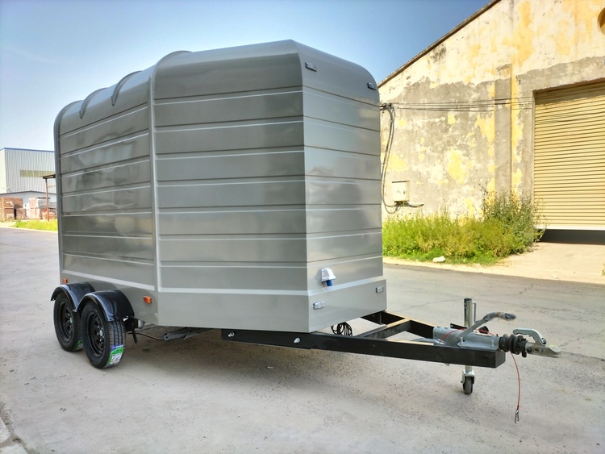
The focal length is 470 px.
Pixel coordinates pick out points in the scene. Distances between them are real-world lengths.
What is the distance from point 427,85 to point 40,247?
16.8 m

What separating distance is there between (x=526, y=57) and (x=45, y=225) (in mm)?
33350

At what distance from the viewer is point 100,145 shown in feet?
17.1

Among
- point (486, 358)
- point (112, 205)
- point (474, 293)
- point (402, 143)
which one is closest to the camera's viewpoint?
point (486, 358)

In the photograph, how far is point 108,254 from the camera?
522cm

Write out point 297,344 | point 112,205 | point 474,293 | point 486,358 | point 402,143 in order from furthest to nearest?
1. point 402,143
2. point 474,293
3. point 112,205
4. point 297,344
5. point 486,358

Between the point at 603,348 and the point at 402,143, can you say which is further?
the point at 402,143

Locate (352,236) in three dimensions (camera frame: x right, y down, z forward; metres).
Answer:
(0.48, 0.09, 4.46)

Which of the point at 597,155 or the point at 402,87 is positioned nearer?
the point at 597,155

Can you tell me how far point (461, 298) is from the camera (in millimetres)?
8383

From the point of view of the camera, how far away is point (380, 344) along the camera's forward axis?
3.79m

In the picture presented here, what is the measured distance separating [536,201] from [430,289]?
8059mm

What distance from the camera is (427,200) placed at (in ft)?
57.1

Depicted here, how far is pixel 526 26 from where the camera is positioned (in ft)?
49.1

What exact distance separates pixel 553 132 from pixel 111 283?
14521 millimetres

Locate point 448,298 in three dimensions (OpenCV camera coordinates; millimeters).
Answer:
(2586, 1268, 8352)

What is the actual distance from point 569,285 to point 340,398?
7.76 m

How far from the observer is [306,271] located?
394cm

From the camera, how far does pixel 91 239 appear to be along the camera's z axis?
555 centimetres

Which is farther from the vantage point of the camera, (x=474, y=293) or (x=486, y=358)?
(x=474, y=293)

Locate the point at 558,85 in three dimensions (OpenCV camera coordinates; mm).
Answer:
(7777, -4311, 14359)

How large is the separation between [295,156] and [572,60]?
13646mm

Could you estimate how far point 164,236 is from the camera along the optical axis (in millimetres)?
4387
